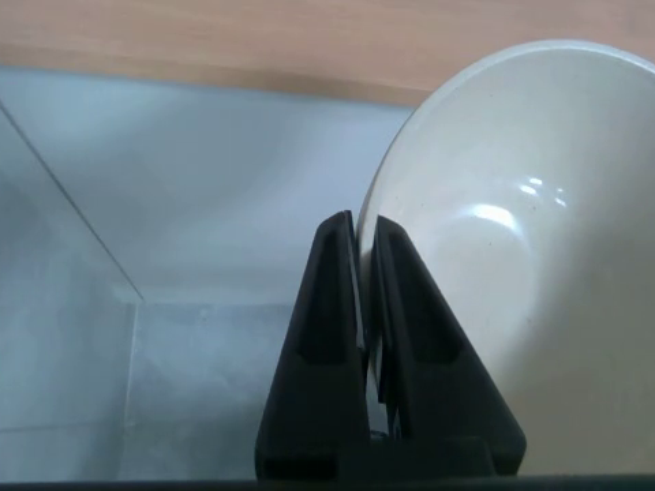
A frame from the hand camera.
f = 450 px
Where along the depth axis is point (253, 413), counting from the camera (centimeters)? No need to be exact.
Approximately 88 cm.
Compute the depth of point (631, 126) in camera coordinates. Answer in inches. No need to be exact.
The depth is 6 in.
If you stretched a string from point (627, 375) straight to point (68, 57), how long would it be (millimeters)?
They're about 286 mm apart.
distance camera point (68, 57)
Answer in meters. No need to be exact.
Estimated at 0.22 m.
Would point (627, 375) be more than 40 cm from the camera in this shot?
no
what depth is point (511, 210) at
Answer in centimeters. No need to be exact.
I'd estimate 17 cm.
